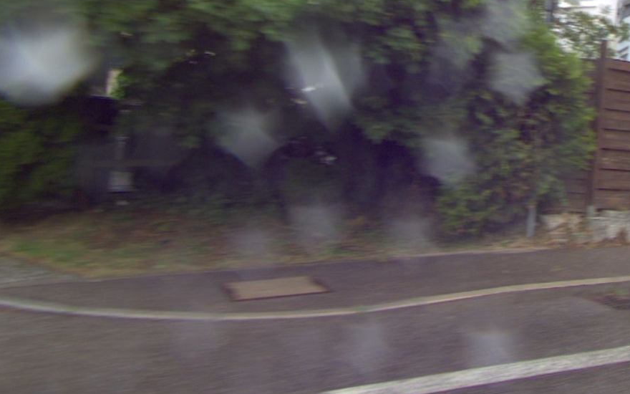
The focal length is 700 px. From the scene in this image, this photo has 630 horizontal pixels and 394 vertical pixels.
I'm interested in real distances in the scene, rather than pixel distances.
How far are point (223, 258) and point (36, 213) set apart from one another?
7.53ft

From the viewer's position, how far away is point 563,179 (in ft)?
26.9

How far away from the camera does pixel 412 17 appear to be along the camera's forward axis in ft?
21.0

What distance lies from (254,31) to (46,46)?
1.87 meters

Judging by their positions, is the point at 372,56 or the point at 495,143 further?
the point at 495,143

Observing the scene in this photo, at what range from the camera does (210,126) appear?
6783 mm

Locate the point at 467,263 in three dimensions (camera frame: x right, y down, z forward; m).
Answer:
(1.67, 0.70, 7.61)

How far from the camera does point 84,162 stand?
8.21 meters

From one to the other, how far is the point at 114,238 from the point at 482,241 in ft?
12.7

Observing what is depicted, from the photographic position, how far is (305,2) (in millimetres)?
5672

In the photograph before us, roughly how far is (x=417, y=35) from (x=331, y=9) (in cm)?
170

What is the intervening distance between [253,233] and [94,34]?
2.79 meters

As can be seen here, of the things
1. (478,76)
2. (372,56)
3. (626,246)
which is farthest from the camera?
(626,246)

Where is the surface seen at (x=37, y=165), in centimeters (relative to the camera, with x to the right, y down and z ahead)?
(-268, -32, 744)

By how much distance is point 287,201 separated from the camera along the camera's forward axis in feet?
27.1

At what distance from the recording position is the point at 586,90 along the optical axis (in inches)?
316

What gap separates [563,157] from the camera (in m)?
7.86

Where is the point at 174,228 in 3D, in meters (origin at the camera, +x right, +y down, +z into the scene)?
(-1.43, 0.30, 7.71)

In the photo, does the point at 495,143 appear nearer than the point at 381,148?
Yes

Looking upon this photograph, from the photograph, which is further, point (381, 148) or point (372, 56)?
point (381, 148)

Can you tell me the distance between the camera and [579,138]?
7.93 metres

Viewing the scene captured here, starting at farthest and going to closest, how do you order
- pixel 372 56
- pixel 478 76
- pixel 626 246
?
pixel 626 246 → pixel 478 76 → pixel 372 56

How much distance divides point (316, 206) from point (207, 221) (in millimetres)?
1258
